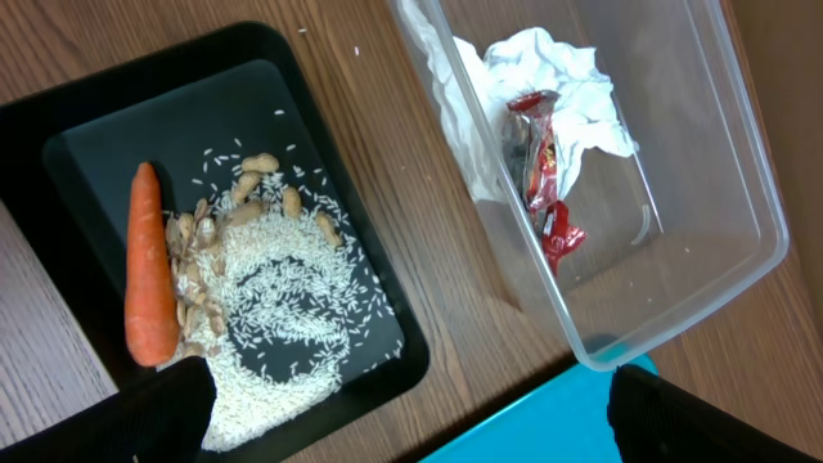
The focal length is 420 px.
1. How big is the sideways gap from the hand to the carrot near column 152, row 328, and which way?
16.9 centimetres to the left.
2. can u tell if the black tray near column 79, row 245 is left or right of gripper
Left.
3. Determine if the end effector, advanced 7.3 centimetres along its pointing direction, would still be short of the carrot near column 152, row 328.
Yes.
4. How far away from the viewer does the black tray near column 79, row 245 sit?
27.7 centimetres.
